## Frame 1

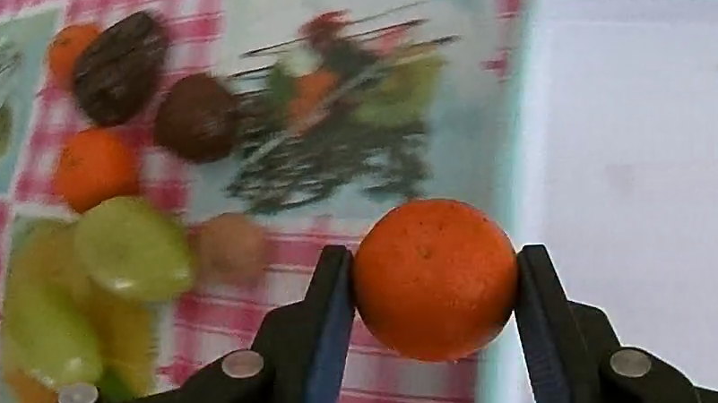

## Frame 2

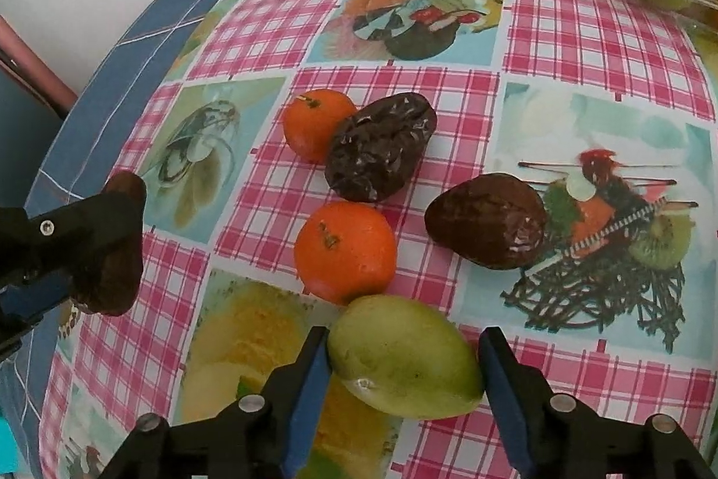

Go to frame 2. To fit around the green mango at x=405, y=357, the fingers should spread 49 millimetres.
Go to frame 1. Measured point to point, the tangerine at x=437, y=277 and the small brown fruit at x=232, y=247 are 100 millimetres apart.
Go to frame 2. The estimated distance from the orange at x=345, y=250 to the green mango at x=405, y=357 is 42 millimetres.
